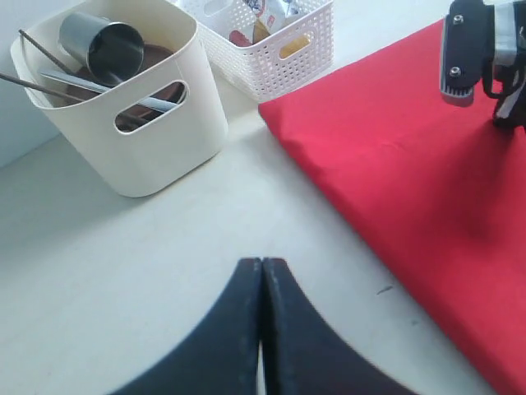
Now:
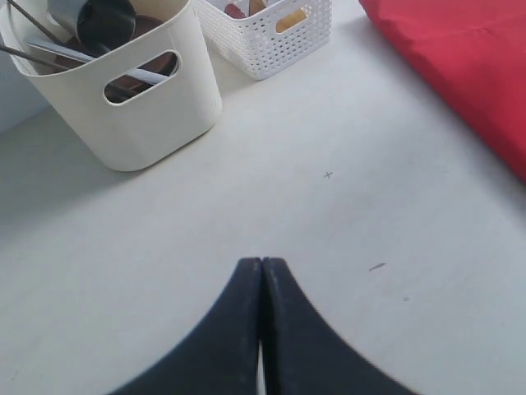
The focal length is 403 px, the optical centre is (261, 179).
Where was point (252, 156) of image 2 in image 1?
[259, 180]
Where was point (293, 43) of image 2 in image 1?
[297, 68]
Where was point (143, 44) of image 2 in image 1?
[153, 75]
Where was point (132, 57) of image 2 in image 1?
[143, 87]
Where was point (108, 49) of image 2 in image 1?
[118, 79]
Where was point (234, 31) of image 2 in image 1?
[239, 58]
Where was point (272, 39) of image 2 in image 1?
[276, 64]
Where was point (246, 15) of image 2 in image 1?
[250, 41]
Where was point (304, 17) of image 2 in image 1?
[307, 43]
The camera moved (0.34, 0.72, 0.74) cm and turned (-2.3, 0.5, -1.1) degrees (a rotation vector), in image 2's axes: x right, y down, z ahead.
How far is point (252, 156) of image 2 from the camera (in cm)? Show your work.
Same point in image 1: (259, 180)
Lens distortion: small
Without the rotation = (259, 180) rotated by (2.3, -0.5, 1.1) degrees = (256, 164)
Parallax in y = 164 - 156 = 8 px, too small to triangulate
Depth by eye ≈ 43.0 cm
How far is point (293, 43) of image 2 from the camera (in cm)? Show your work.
Same point in image 1: (297, 68)
Lens distortion: small
Without the rotation = (297, 68) rotated by (2.3, -0.5, 1.1) degrees = (296, 51)
Parallax in y = 51 - 43 = 8 px, too small to triangulate
Depth by eye ≈ 49.9 cm
